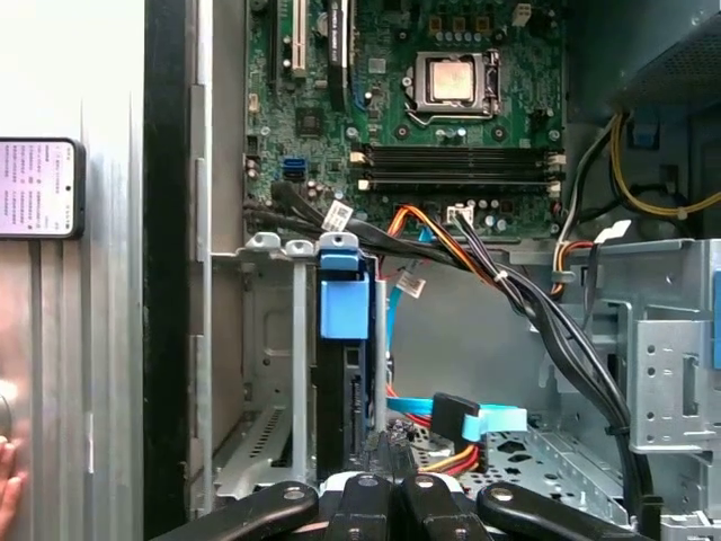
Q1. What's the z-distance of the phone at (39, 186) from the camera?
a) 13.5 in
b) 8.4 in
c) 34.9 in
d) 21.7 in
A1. a

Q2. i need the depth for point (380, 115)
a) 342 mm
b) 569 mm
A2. a

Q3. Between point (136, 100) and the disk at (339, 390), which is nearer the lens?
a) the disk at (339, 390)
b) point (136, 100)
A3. a

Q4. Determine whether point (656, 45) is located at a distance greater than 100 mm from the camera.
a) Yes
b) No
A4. a

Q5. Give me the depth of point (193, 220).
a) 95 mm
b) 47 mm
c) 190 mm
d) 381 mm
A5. c

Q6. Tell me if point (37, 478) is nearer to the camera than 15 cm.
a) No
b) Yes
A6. a

